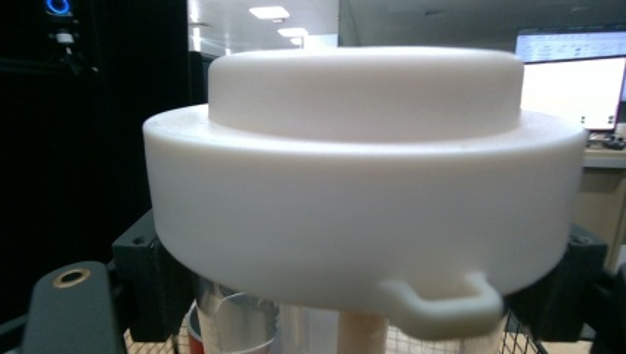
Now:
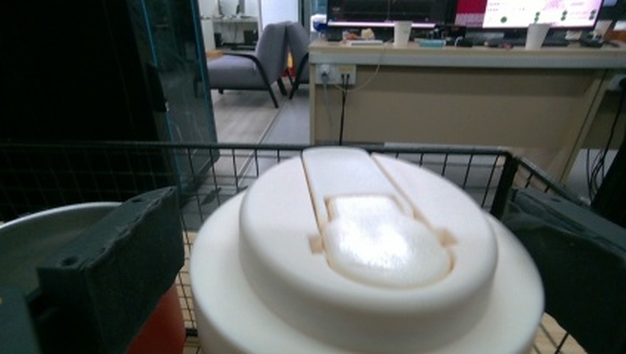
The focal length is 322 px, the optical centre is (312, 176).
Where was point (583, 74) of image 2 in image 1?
[610, 173]
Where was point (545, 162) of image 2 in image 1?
hidden
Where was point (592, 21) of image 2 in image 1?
[612, 125]
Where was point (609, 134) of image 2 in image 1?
out of view
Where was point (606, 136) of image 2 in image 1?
out of view
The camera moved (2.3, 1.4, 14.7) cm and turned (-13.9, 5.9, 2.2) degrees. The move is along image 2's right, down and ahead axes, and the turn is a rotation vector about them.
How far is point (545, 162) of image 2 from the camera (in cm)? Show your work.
In image 1: hidden, so can't triangulate
Depth by eye ≈ 155.1 cm
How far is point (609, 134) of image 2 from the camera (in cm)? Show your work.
In image 1: out of view, so can't triangulate
Depth by eye ≈ 140.4 cm
